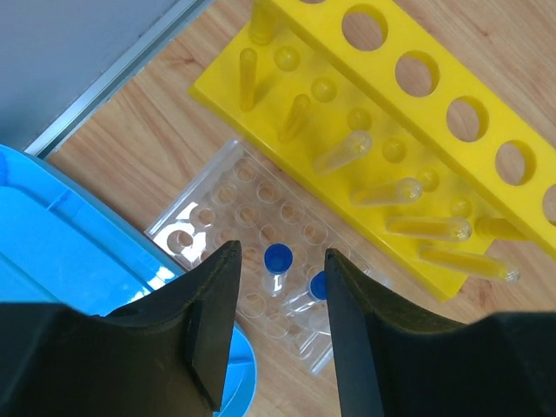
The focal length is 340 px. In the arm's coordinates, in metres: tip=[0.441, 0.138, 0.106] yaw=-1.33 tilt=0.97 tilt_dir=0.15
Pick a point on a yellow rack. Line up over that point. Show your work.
Yellow rack: at (452, 148)
Where the gripper would land: (280, 253)
Error right in the image ~ 0.076 m
Error up in the image ~ 0.050 m
Image right, in the arm's axes = (cos(yaw), sin(yaw)) = (cos(-1.33), sin(-1.33)) = (0.238, -0.971)
Image up, in the arm's axes = (-sin(yaw), cos(yaw)) = (0.971, 0.238)
Move = error right * image right + error up * image up = 0.076 * (0.238, -0.971) + 0.050 * (0.971, 0.238) = (0.067, -0.062) m
New position = tip + move = (0.441, 0.138) + (0.067, -0.062) = (0.508, 0.076) m
Distance to move = sqrt(0.067**2 + (-0.062)**2) = 0.091 m
Lined up before moving (within 0.02 m)? 0.091 >= 0.02, so no
